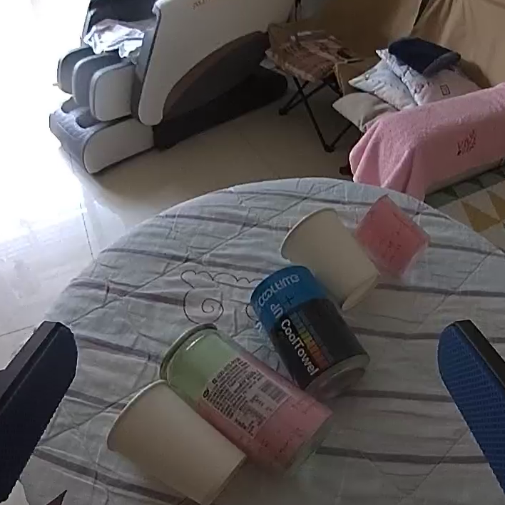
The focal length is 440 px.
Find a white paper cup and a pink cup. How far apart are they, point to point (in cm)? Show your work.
White paper cup: at (175, 444), depth ≈ 27.4 cm
Pink cup: at (390, 237), depth ≈ 44.3 cm
Gap in the image plane ≈ 23.9 cm
Depth gap = 44.3 - 27.4 = 16.9 cm
Total distance = √(gap in the image plane² + depth gap²) = √(23.9² + 16.9²) = 29.3 cm
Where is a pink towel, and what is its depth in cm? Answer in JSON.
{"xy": [449, 139], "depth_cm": 100.3}
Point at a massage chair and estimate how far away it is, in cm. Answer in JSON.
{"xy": [185, 43], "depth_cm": 169.6}
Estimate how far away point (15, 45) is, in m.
2.497
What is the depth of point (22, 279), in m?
1.400
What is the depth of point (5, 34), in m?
2.432
